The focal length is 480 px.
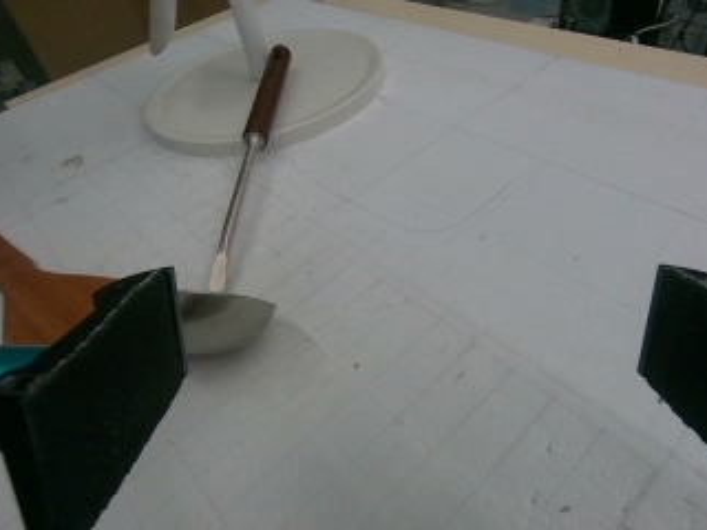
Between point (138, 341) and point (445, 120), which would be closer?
point (138, 341)

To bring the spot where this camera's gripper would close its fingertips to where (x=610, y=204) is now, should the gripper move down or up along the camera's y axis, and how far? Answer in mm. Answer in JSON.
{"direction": "up", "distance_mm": 39}

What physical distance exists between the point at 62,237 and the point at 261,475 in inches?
8.88

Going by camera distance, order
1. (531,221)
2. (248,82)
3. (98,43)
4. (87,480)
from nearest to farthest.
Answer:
(87,480) < (531,221) < (248,82) < (98,43)

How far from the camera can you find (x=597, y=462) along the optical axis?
16.5cm

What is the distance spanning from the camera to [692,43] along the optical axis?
1355 millimetres

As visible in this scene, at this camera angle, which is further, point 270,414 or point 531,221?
point 531,221

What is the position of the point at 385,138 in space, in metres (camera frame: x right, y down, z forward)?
(0.022, -0.089, 0.334)

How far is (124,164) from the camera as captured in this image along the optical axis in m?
0.370

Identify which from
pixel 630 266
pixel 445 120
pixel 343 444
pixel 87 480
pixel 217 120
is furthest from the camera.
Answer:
pixel 217 120

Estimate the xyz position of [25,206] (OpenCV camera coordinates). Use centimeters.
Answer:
(-23.9, -4.3, 35.0)

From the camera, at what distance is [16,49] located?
6.938 feet

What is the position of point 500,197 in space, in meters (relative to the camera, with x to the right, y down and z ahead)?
(0.083, -0.038, 0.271)

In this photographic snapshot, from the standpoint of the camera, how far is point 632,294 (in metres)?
0.211

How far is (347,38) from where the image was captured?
444mm

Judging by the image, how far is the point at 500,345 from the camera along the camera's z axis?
204 millimetres

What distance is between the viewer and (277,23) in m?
0.548

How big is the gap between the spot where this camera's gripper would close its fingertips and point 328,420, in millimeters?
100

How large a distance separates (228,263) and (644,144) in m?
0.254

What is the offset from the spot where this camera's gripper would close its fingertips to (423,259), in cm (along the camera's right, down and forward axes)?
(2.5, -0.9, 13.5)

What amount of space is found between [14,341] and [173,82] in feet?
0.932

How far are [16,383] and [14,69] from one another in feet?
8.349

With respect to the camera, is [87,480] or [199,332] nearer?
[87,480]

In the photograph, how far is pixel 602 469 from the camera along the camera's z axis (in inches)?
6.43

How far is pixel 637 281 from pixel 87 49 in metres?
1.814

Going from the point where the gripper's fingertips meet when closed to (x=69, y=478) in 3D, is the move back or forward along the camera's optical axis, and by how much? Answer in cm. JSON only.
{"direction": "back", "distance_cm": 5.3}

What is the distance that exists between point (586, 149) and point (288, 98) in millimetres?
221
